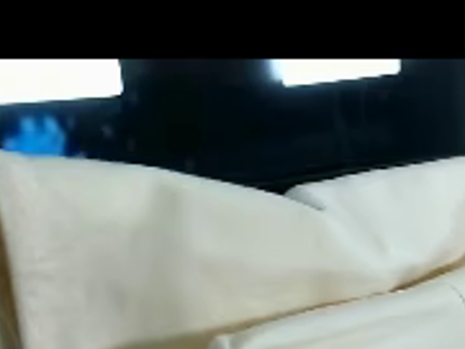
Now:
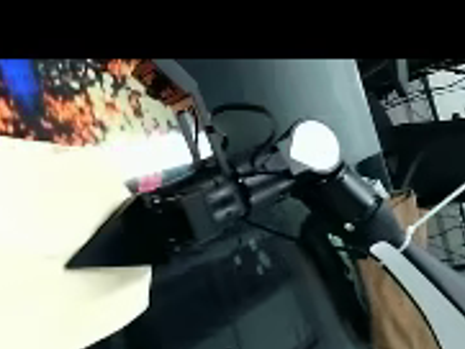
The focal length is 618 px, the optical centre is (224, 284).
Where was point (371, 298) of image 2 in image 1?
out of view
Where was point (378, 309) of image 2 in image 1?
out of view
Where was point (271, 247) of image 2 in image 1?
out of view
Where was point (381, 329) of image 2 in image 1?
out of view
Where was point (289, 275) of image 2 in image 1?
out of view
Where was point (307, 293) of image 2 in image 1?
out of view
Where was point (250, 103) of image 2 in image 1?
out of view
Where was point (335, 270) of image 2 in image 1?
out of view
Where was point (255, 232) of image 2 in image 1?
out of view
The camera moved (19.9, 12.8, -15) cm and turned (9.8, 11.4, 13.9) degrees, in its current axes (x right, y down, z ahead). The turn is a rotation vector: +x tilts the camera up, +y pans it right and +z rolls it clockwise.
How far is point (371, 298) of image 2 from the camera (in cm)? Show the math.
Match in image 1: out of view, so can't triangulate
Estimated depth ~ 97.3 cm
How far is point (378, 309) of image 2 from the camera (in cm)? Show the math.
Match in image 1: out of view, so can't triangulate
Estimated depth ~ 97.8 cm
